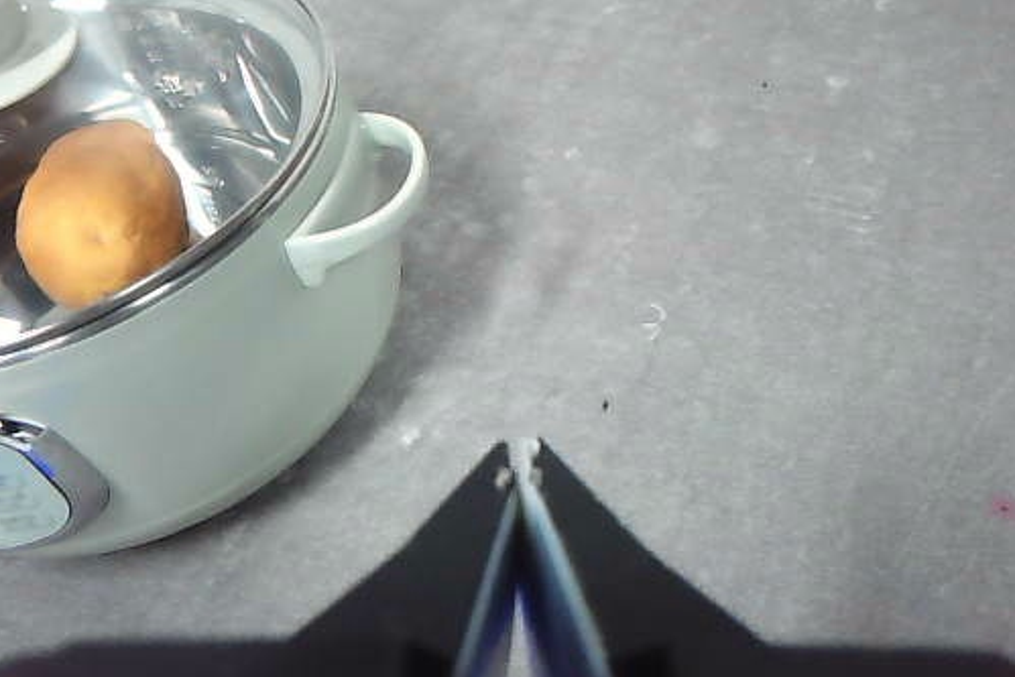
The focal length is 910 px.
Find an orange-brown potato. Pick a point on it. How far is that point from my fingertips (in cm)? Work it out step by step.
Where the fingertips would meet: pixel (519, 464), depth ≈ 13.4 cm
Orange-brown potato: pixel (100, 210), depth ≈ 35.9 cm
Ahead = object depth − fingertip depth = 35.9 − 13.4 = 22.5 cm
Right of the fingertips ≈ -16.4 cm
Down from the fingertips ≈ -5.6 cm
Distance = √(ahead² + right² + down²) = √(22.5² + (-16.4)² + (-5.6)²) = 28.4 cm
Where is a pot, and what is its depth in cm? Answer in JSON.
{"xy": [161, 354], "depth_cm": 29.6}
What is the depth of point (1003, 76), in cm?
51.2
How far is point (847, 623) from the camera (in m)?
0.330
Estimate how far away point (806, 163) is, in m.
0.484
